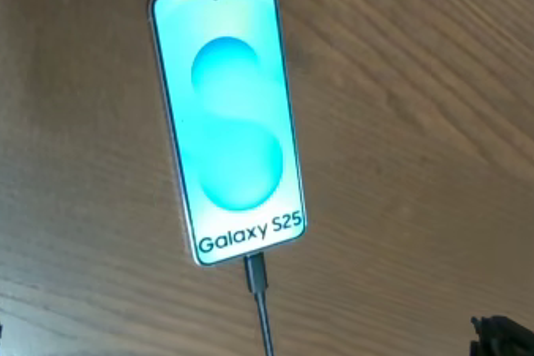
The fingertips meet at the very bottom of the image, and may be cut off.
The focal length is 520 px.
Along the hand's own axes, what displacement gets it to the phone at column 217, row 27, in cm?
left by 0.8 centimetres, up by 1.9 centimetres, forward by 19.7 centimetres
